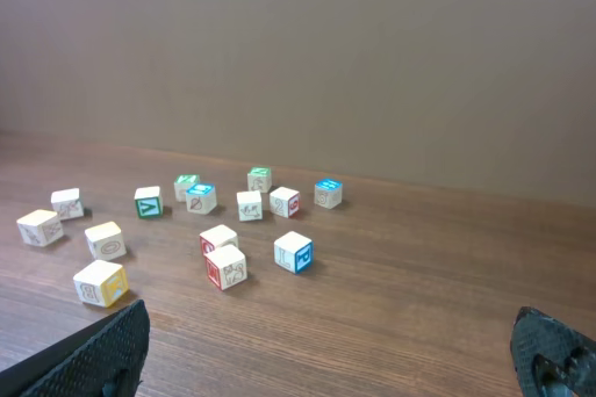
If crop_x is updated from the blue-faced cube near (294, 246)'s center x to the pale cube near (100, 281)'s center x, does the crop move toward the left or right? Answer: left
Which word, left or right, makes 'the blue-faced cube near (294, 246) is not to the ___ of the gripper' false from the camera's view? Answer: left
